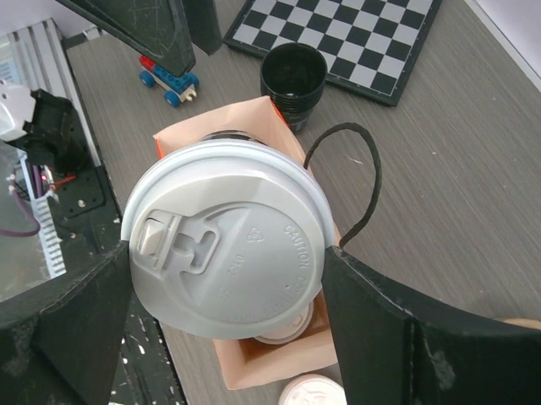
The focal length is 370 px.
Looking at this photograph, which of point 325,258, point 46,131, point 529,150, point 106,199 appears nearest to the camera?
point 325,258

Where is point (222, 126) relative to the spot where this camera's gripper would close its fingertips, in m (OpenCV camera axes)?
(-0.025, -0.088, 0.174)

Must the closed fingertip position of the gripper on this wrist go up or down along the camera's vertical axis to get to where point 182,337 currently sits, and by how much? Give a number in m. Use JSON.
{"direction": "down", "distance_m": 0.173}

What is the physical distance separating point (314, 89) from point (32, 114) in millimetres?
384

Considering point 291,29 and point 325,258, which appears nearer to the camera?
point 325,258

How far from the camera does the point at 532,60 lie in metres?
0.653

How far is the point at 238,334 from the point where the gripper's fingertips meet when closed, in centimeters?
3.7

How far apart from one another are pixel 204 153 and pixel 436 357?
9.5 centimetres

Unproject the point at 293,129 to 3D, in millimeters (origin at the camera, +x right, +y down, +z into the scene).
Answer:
(35, -114, 578)

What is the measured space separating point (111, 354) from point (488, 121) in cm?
67.1

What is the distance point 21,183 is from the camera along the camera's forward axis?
1.871ft

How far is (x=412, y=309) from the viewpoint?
0.084 meters

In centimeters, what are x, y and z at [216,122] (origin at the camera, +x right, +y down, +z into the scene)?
(-4.8, -7.0, 32.1)

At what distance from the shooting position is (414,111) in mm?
624

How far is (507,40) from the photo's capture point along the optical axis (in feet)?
2.194

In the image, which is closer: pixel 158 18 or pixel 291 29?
pixel 158 18

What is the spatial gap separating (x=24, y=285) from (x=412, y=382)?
0.609m

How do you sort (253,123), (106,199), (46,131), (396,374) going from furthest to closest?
(106,199), (46,131), (253,123), (396,374)

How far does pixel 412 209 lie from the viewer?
57.4 centimetres

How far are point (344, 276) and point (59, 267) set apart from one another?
21.44 inches

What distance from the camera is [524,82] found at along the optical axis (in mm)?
644

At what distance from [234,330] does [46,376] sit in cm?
8.8

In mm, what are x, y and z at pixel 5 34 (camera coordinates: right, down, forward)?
(-512, -327, 658)

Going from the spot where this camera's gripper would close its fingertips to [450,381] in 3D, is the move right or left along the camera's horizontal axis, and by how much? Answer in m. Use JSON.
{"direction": "right", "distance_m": 0.048}

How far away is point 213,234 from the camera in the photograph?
0.443ft

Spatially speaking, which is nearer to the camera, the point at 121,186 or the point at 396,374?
the point at 396,374

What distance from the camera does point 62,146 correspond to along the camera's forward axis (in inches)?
18.76
